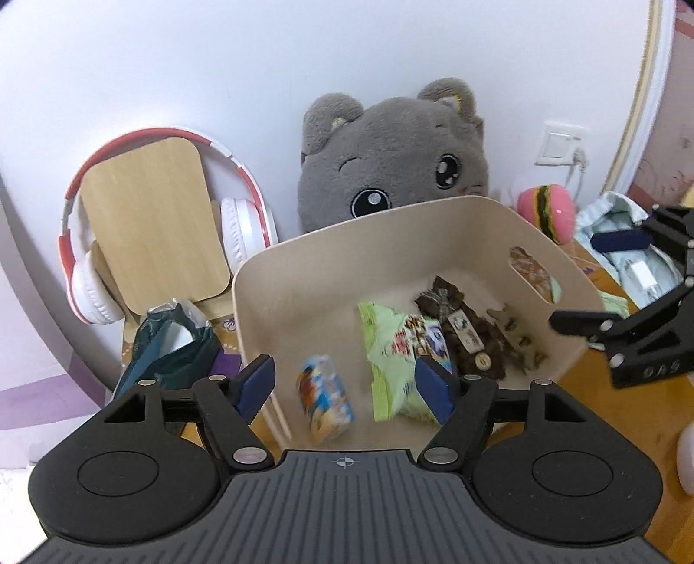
At which pixel can you see the dark green bag, and how far away, in centimeters? If it isn't there, say "none".
(169, 343), 26.5 cm
